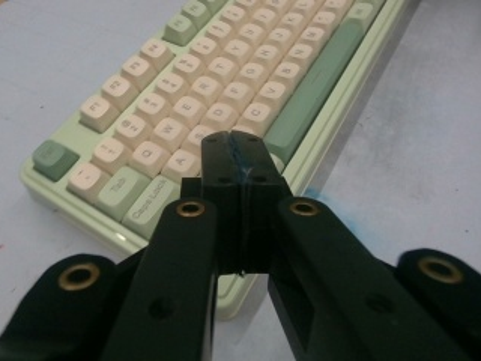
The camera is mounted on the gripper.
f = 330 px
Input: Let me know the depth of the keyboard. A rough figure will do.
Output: 20 centimeters
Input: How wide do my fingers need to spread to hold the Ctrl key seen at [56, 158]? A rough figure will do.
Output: 2 centimeters
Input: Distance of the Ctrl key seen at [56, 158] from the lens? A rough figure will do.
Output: 17 centimeters
